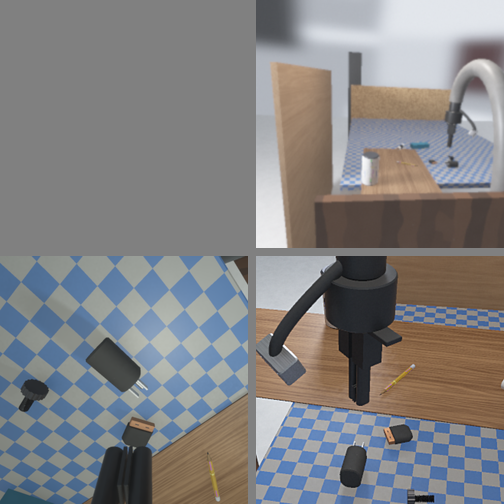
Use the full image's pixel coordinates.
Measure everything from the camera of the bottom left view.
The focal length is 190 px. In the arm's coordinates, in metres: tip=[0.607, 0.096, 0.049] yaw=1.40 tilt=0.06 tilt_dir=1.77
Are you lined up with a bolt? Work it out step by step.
Bolt: at (32, 393)
Going straight down, the gripper lands at: (134, 380)
Error right in the image ≈ -0.098 m
Error up in the image ≈ 0.000 m
Image right, in the arm's axes = (cos(yaw), sin(yaw)) = (cos(1.40), sin(1.40)) = (0.170, 0.985)
Image up, in the arm's axes = (-sin(yaw), cos(yaw)) = (-0.985, 0.170)
Move = error right × image right + error up × image up = -0.098 × (0.170, 0.985) + 0.000 × (-0.985, 0.170) = (-0.017, -0.097) m
New position = tip + move = (0.607, 0.096) + (-0.017, -0.097) = (0.590, -0.001) m
Distance to move = √((-0.017)² + (-0.097)²) = 0.098 m
Lined up (within 0.02 m)? 0.098 ≥ 0.02, so no
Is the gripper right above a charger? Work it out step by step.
Charger: at (115, 366)
Going straight down, the gripper lands at: (134, 380)
Error right in the image ≈ -0.014 m
Error up in the image ≈ 0.030 m
Image right, in the arm's axes = (cos(yaw), sin(yaw)) = (cos(1.40), sin(1.40)) = (0.170, 0.985)
Image up, in the arm's axes = (-sin(yaw), cos(yaw)) = (-0.985, 0.170)
Move = error right × image right + error up × image up = -0.014 × (0.170, 0.985) + 0.030 × (-0.985, 0.170) = (-0.032, -0.009) m
New position = tip + move = (0.607, 0.096) + (-0.032, -0.009) = (0.575, 0.087) m
Distance to move = √((-0.032)² + (-0.009)²) = 0.033 m
Lined up (within 0.02 m)? 0.033 ≥ 0.02, so no
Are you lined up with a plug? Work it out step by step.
Plug: at (138, 433)
Going straight down, the gripper lands at: (134, 380)
Error right in the image ≈ 0.003 m
Error up in the image ≈ -0.063 m
Image right, in the arm's axes = (cos(yaw), sin(yaw)) = (cos(1.40), sin(1.40)) = (0.170, 0.985)
Image up, in the arm's axes = (-sin(yaw), cos(yaw)) = (-0.985, 0.170)
Move = error right × image right + error up × image up = 0.003 × (0.170, 0.985) + (-0.063) × (-0.985, 0.170) = (0.063, -0.008) m
New position = tip + move = (0.607, 0.096) + (0.063, -0.008) = (0.670, 0.088) m
Distance to move = √(0.063² + (-0.008)²) = 0.064 m
Lined up (within 0.02 m)? 0.064 ≥ 0.02, so no
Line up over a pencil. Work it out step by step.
Pencil: at (213, 477)
Going straight down, the gripper lands at: (134, 380)
Error right in the image ≈ 0.110 m
Error up in the image ≈ -0.155 m
Image right, in the arm's axes = (cos(yaw), sin(yaw)) = (cos(1.40), sin(1.40)) = (0.170, 0.985)
Image up, in the arm's axes = (-sin(yaw), cos(yaw)) = (-0.985, 0.170)
Move = error right × image right + error up × image up = 0.110 × (0.170, 0.985) + (-0.155) × (-0.985, 0.170) = (0.171, 0.082) m
New position = tip + move = (0.607, 0.096) + (0.171, 0.082) = (0.778, 0.178) m
Distance to move = √(0.171² + 0.082²) = 0.190 m
Lined up to begin with (within 0.02 m)? 0.190 ≥ 0.02, so no
